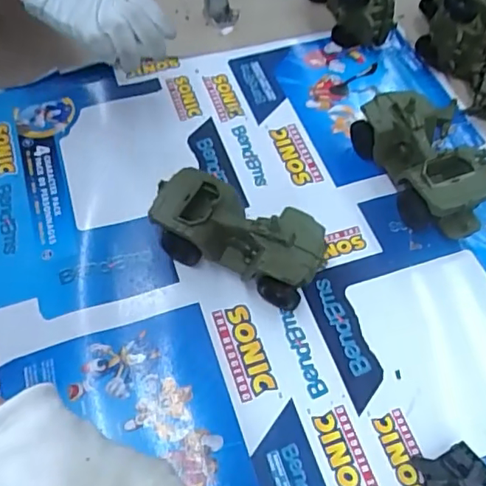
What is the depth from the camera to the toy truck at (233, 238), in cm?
56.5
